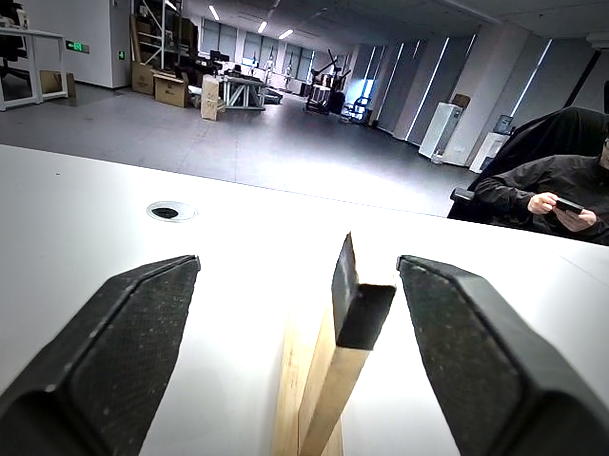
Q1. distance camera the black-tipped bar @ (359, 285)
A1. about 7.0cm

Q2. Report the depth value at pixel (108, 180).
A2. about 37.8cm

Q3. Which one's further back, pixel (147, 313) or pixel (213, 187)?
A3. pixel (213, 187)

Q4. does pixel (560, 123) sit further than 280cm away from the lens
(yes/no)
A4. no

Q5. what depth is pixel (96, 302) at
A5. about 6.2cm

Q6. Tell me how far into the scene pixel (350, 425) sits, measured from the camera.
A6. about 18.0cm

